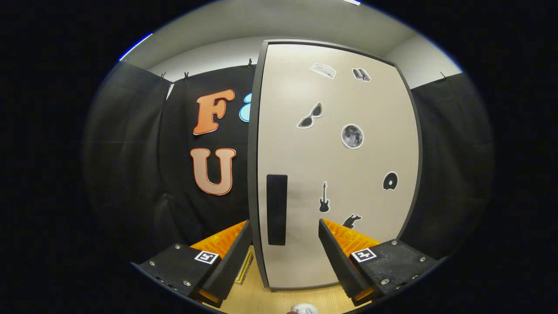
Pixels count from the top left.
distance from camera to the black vertical handle strip seen at (277, 209):
8.9in
closer: pixel (392, 120) or pixel (193, 152):
pixel (392, 120)
depth to pixel (403, 151):
8.9in
